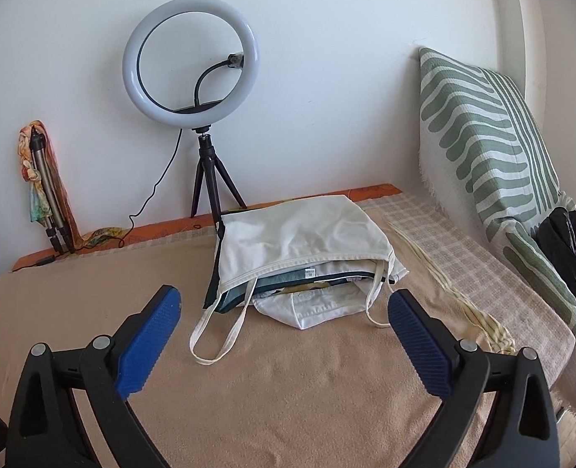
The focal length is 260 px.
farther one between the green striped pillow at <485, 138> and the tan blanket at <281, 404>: the green striped pillow
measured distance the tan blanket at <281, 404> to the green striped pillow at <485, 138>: 67 cm
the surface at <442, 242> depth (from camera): 45 cm
